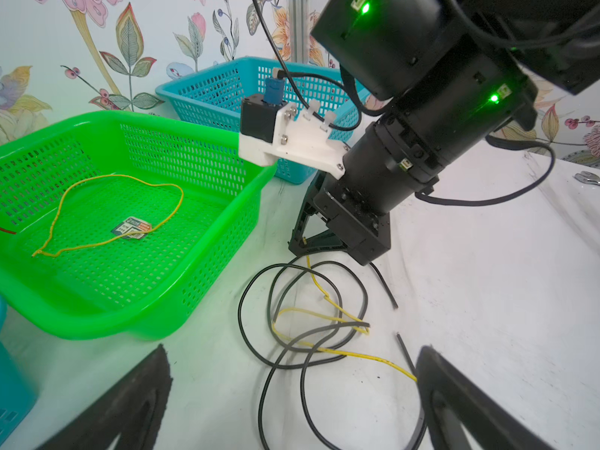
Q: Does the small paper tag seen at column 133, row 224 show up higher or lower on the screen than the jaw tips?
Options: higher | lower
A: higher
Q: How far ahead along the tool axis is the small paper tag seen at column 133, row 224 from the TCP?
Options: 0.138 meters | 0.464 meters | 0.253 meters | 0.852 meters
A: 0.253 meters
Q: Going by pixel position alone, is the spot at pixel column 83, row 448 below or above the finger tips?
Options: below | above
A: below
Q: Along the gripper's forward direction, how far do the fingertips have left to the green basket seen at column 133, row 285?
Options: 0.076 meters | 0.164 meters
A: 0.164 meters
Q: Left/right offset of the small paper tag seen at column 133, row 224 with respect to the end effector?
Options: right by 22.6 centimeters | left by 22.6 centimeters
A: left by 22.6 centimeters
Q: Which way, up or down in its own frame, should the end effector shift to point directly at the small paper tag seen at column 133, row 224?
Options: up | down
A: down
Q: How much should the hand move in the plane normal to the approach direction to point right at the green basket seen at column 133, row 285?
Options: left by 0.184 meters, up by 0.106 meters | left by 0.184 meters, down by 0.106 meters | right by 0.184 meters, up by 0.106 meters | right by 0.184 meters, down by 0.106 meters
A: left by 0.184 meters, down by 0.106 meters
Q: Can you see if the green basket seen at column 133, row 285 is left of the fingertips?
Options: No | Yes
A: Yes
